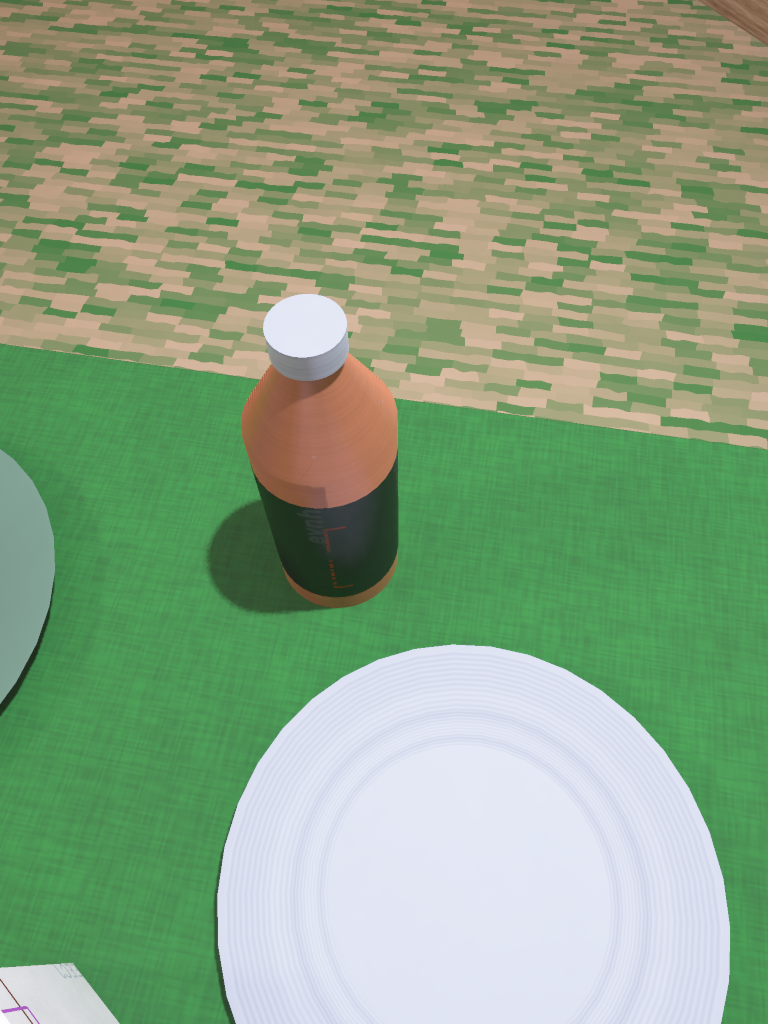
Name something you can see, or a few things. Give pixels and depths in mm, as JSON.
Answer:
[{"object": "bottle", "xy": [324, 456], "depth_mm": 304}]

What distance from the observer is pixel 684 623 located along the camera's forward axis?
417mm

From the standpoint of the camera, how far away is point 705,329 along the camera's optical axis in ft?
5.661

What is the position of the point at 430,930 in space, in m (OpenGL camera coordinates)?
(0.021, -0.186, -0.345)

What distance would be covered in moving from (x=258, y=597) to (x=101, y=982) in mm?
190

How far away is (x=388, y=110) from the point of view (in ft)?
6.967

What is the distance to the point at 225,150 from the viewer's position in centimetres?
205.3

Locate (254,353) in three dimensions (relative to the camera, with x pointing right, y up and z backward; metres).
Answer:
(-0.287, 0.351, -1.715)

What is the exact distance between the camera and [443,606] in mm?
424

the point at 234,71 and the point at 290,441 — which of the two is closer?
the point at 290,441

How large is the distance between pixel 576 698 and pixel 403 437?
187 millimetres

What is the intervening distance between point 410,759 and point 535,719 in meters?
0.065

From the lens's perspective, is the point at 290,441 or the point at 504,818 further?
the point at 504,818

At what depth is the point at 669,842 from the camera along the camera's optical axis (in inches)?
13.90

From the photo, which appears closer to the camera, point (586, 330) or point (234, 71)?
point (586, 330)

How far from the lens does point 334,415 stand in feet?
0.972

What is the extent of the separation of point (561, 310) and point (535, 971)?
160.3 centimetres

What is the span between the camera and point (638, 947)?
1.106 ft
